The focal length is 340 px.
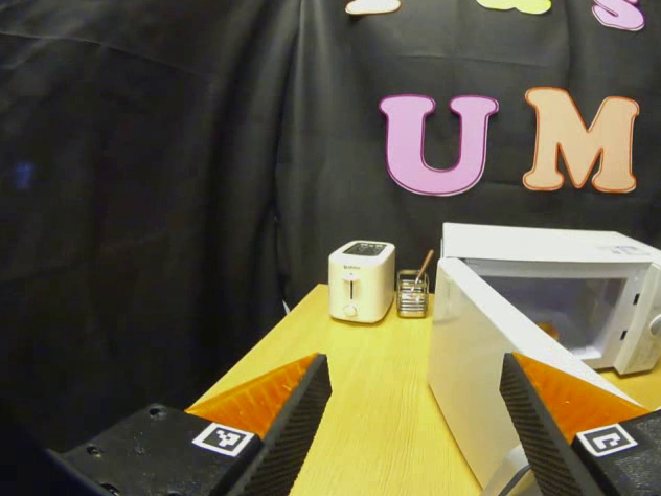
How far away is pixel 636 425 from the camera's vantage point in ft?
0.171

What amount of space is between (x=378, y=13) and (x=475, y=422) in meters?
1.126

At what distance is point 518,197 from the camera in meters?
0.749

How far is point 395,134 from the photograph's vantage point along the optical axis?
834mm

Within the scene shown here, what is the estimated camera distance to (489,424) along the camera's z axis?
0.778 ft

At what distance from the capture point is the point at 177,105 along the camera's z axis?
1.927 ft

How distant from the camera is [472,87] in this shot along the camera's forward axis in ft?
2.384

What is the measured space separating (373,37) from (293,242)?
0.730m

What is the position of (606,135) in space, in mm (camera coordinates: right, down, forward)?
(707, -326, 607)

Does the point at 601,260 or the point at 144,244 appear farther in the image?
the point at 144,244

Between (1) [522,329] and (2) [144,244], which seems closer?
(1) [522,329]

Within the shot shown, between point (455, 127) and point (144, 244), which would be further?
point (455, 127)

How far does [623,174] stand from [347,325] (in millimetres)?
844

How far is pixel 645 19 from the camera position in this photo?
0.426 metres

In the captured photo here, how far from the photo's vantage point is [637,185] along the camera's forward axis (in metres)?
0.613

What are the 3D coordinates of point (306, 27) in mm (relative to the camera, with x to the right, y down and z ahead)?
(-127, -772, 851)

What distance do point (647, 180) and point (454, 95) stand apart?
63.1 cm

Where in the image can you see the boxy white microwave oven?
(586, 289)
